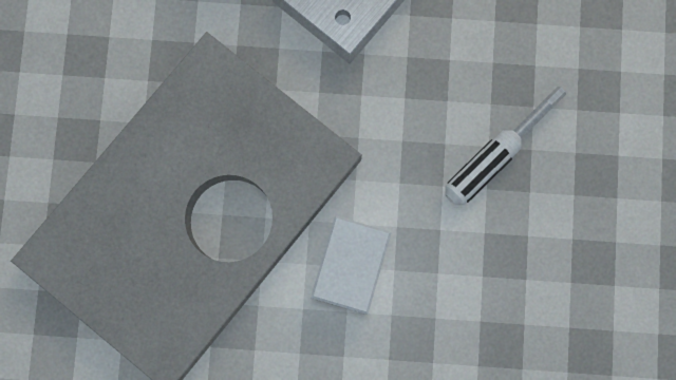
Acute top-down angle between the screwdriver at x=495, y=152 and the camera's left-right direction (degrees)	44
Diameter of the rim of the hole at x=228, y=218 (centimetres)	4.1
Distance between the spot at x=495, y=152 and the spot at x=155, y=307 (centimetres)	17.6
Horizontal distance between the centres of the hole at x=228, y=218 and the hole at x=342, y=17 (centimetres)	11.1
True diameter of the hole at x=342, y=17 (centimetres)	0.8
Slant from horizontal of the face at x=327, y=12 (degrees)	0
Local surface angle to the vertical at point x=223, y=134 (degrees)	90
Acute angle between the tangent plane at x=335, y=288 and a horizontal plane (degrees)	0
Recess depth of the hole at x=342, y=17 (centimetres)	0.8
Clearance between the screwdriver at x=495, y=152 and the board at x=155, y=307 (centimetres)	4.3
